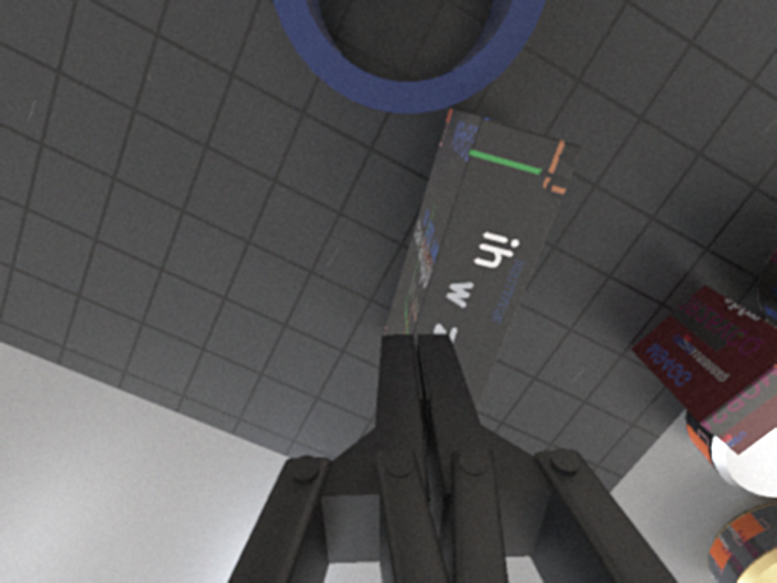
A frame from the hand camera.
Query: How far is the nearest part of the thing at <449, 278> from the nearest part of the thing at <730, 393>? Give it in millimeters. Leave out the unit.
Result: 103
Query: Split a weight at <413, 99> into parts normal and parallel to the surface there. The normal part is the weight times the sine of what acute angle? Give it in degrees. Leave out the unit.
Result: 90
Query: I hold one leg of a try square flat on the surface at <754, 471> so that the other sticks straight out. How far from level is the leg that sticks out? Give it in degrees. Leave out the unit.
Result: 90
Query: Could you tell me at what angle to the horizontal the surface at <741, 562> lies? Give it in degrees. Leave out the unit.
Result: 89
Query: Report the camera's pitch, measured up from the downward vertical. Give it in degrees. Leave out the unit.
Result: 22
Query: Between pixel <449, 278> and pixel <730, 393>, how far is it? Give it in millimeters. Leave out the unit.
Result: 141
